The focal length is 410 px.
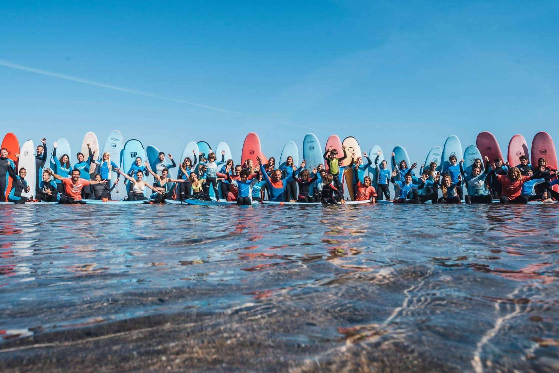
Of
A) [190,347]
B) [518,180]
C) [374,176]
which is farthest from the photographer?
[374,176]

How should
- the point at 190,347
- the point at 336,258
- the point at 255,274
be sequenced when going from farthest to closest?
the point at 336,258, the point at 255,274, the point at 190,347

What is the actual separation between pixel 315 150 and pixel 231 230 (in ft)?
36.3

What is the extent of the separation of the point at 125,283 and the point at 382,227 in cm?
342

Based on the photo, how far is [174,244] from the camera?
333 cm

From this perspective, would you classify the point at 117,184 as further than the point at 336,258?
Yes

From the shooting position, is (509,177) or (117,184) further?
(117,184)

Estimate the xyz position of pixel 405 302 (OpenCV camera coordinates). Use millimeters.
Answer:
(509, 467, 1651)

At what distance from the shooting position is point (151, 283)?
197 centimetres

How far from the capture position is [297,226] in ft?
16.0

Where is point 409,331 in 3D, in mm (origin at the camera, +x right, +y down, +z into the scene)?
(421, 469, 1331)

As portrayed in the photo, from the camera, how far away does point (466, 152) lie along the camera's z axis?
49.4 feet

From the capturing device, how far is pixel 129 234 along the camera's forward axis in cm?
406

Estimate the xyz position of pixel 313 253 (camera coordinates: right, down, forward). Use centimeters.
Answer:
(23, 46, 285)

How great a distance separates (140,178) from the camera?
12.8 metres

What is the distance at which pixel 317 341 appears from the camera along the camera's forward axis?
1.26m

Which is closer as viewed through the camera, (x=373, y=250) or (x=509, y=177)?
(x=373, y=250)

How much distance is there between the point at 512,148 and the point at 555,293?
50.0 ft

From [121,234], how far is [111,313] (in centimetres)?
276

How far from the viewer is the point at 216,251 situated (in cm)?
298

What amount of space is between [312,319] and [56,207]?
10.0m

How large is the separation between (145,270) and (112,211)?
21.5 feet

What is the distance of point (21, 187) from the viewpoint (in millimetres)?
12414
